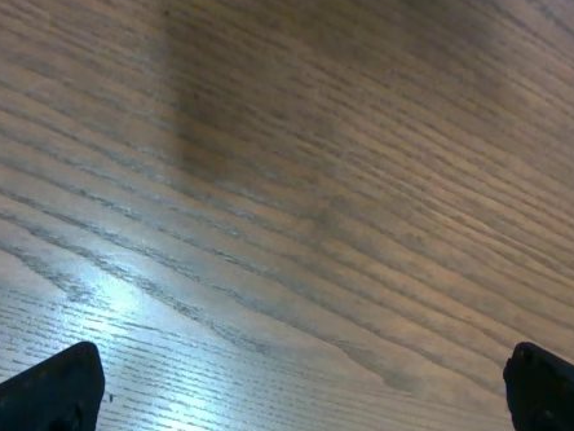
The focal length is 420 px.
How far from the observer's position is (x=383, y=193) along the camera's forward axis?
201mm

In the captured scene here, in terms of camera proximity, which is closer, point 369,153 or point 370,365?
point 369,153

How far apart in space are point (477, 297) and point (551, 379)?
0.509ft

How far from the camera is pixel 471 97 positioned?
198mm

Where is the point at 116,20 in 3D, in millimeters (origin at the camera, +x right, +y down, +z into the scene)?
(-68, -78, 169)

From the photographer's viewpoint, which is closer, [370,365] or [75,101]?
[75,101]

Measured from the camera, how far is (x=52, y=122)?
0.172 m

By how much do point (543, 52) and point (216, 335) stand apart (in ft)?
0.688

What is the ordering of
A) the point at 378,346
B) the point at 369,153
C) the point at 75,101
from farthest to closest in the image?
the point at 378,346 → the point at 369,153 → the point at 75,101

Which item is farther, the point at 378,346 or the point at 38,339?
the point at 378,346

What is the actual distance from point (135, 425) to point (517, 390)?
180mm

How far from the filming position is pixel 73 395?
86 mm

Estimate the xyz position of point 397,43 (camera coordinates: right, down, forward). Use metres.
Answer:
(0.050, -0.078, 0.188)

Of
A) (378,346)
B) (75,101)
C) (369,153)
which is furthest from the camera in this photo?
(378,346)

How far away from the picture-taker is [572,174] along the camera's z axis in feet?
0.706

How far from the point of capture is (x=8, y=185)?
17.4 centimetres

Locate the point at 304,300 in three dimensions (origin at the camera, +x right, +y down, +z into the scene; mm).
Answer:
(9, 42, 205)

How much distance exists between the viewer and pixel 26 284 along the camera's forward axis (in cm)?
18.3

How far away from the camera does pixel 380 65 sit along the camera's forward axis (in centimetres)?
18.9

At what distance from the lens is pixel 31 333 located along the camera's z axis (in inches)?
7.35

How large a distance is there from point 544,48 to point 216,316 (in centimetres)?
20.5

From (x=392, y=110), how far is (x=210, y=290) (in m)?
0.119

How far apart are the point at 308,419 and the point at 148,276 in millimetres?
112
